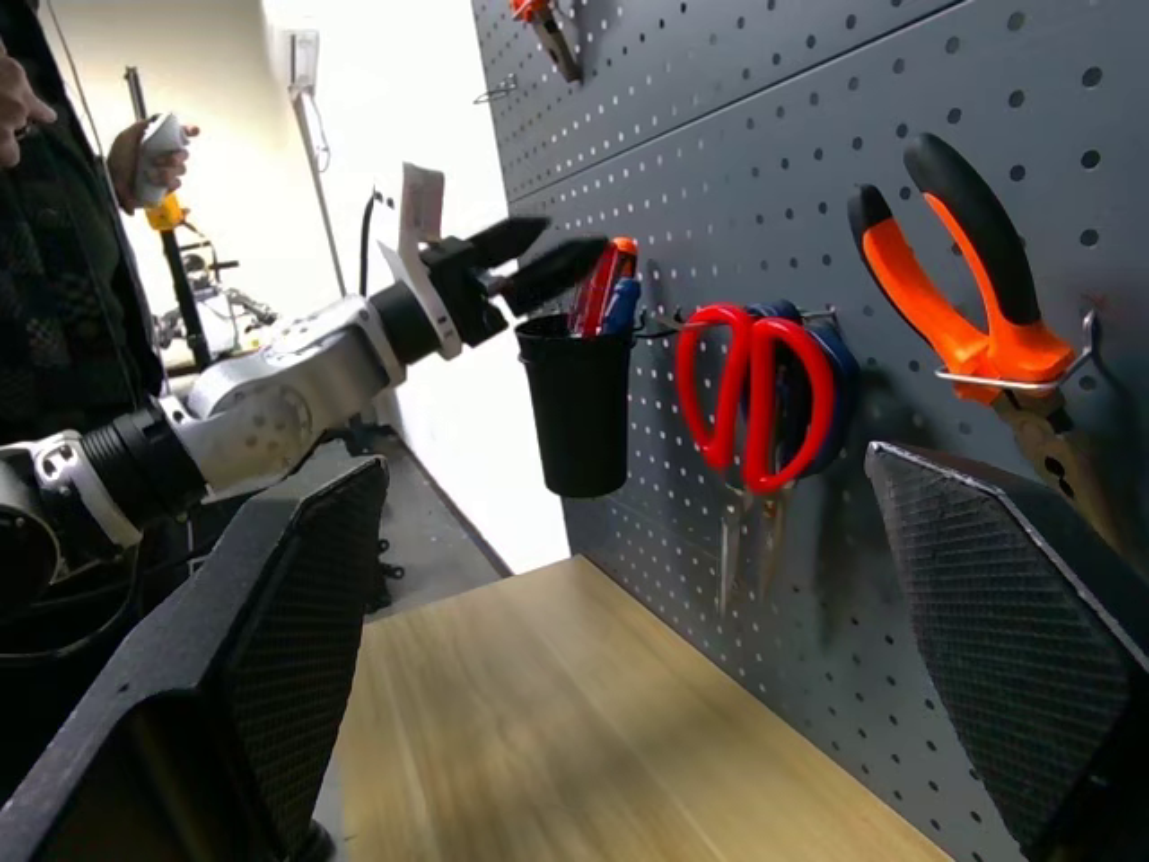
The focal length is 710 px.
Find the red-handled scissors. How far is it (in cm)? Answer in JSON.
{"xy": [756, 342], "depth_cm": 33.2}
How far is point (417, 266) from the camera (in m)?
0.382
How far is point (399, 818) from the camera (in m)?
0.474
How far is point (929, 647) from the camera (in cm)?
9.0
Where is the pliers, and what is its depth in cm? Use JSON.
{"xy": [1018, 351], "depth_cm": 20.2}
